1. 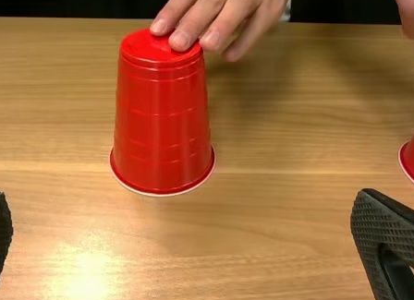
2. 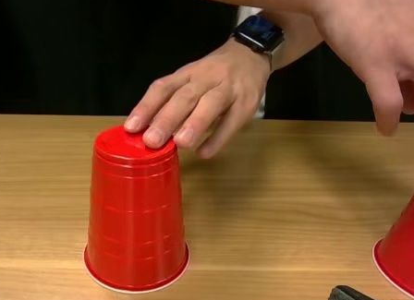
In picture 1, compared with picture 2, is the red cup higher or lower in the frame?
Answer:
higher
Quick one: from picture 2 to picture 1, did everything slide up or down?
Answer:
up
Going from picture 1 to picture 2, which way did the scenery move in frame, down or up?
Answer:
down
